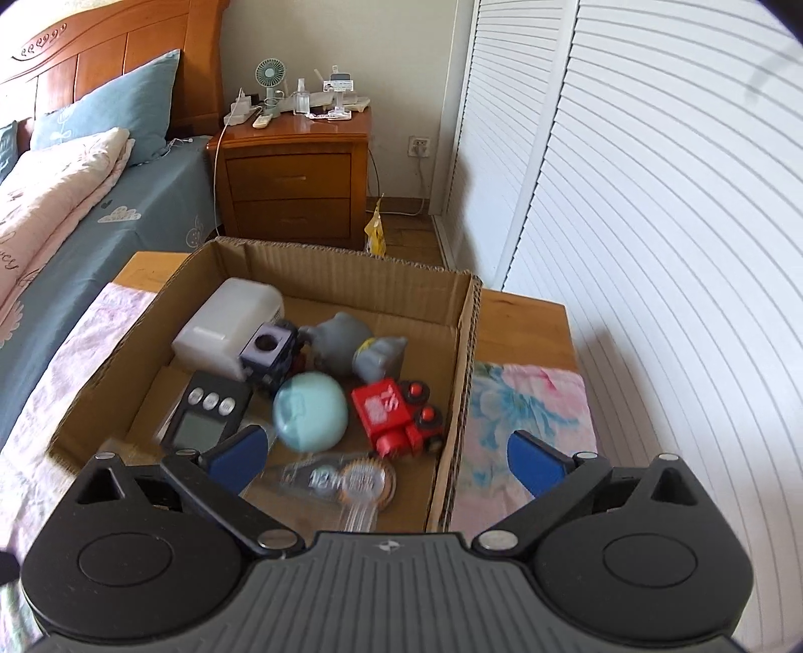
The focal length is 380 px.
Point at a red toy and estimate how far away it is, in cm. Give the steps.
Location: (396, 415)
Edge pixels: (387, 378), (412, 454)
Apparent span = √((412 - 387)² + (454 - 378)²) = 80 px
Actual span ≈ 5.3 cm
Distance from the camera = focal length × actual span / apparent span = 380 × 5.3 / 80 = 25.2 cm
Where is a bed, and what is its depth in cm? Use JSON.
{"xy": [100, 201], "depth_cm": 69.7}
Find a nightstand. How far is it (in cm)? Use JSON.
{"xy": [295, 176], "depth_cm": 98.1}
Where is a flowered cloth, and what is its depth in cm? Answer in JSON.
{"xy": [526, 401], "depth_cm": 29.9}
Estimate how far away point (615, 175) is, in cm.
37.3
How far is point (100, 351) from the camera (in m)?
0.308
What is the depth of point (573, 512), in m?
0.065
